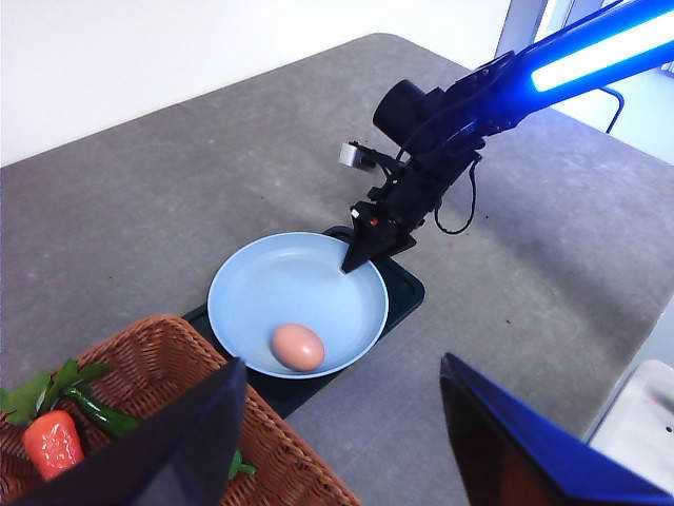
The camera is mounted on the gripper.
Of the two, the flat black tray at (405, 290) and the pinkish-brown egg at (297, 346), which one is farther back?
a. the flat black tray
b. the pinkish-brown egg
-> a. the flat black tray
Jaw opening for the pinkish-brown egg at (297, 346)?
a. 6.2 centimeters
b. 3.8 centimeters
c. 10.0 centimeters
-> a. 6.2 centimeters
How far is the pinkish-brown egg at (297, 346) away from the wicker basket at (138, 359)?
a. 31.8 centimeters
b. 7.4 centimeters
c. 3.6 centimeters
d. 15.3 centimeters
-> d. 15.3 centimeters
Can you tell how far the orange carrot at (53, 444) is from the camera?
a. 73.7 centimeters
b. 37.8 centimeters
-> b. 37.8 centimeters
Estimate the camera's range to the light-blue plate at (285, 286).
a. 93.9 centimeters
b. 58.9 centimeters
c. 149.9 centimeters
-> b. 58.9 centimeters
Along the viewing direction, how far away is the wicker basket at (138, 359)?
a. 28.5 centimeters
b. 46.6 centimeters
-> b. 46.6 centimeters
